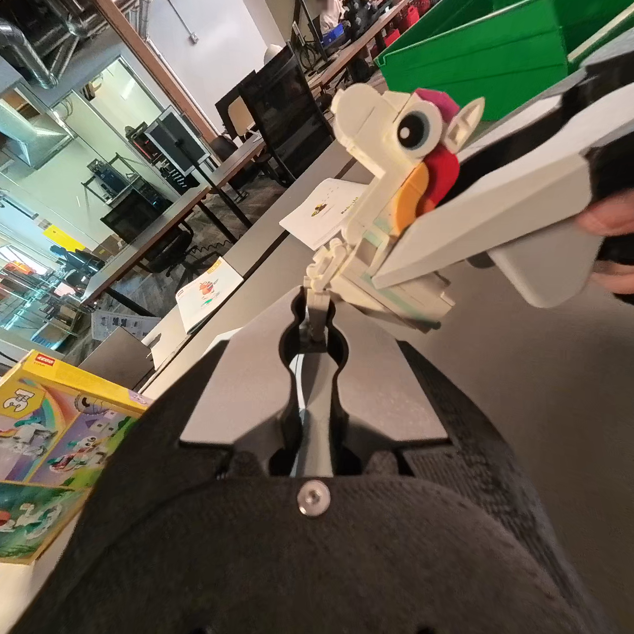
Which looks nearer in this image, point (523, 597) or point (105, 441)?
point (523, 597)

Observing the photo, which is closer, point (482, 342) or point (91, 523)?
point (91, 523)

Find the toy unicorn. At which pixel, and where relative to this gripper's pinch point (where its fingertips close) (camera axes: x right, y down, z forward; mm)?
(388,192), offset (26, -30, -55)

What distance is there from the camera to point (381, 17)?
96.56 inches

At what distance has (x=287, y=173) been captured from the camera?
191.1 centimetres

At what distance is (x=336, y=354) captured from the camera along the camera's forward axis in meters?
0.107

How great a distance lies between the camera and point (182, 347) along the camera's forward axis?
41.7 centimetres

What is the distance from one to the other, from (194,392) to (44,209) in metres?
6.769

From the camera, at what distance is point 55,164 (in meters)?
4.618

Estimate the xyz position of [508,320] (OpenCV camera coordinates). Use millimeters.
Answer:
(127, 3, 177)

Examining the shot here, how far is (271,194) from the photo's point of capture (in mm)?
3478

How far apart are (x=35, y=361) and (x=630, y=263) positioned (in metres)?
0.439

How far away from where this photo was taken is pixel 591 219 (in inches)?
3.33

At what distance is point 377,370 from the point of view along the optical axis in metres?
0.083

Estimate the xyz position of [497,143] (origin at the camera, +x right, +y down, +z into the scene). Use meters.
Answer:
(0.076, -0.073, 0.112)

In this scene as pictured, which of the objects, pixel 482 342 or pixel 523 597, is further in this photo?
pixel 482 342

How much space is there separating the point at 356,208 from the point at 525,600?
0.342ft

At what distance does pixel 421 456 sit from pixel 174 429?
60 millimetres
